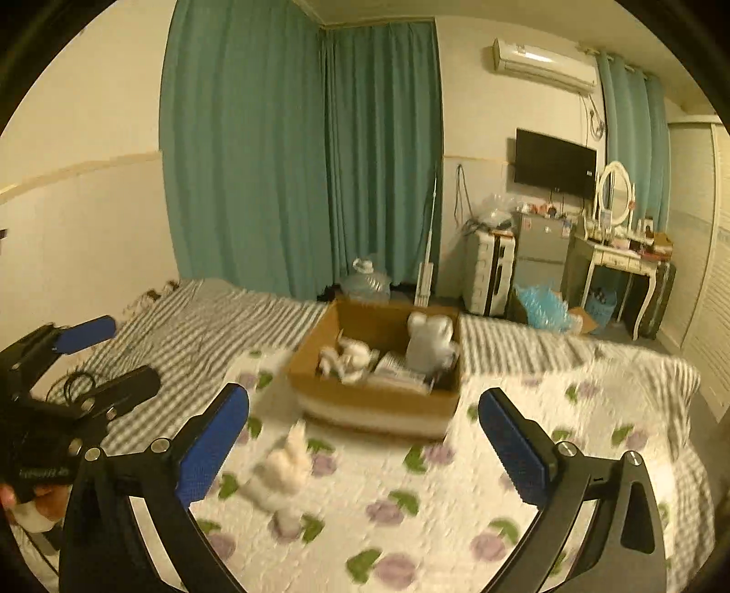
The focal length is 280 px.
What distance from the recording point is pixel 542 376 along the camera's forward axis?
1.417 ft

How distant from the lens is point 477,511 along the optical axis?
255 mm

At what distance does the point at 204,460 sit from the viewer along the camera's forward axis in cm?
6.7

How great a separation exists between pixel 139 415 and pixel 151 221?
2.091 feet

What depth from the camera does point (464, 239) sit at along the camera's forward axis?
2.043m

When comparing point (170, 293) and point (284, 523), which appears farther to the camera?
point (170, 293)

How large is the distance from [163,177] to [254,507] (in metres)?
0.948

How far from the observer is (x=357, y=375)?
0.439 metres

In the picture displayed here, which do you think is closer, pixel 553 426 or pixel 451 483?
pixel 451 483

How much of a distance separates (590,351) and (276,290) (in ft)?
5.027

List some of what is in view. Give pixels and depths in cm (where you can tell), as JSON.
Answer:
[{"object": "dressing table", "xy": [616, 260]}, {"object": "cardboard box", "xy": [374, 406], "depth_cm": 32.9}, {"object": "water jug", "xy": [365, 283]}, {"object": "grey-white soft toy", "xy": [429, 342], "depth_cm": 36.8}, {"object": "black cable", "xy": [78, 383]}, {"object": "grey checked blanket", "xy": [192, 329], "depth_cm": 53.9}]

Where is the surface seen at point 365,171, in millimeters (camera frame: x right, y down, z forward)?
(5, -1065, 2057)

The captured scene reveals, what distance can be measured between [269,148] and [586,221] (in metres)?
2.215

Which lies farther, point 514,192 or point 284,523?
point 514,192

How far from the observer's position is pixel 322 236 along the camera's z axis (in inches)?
83.96

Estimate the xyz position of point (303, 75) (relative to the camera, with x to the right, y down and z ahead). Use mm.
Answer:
(-419, -1569, 1409)

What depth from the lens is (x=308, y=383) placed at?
33.9cm

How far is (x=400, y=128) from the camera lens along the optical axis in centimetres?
183.9
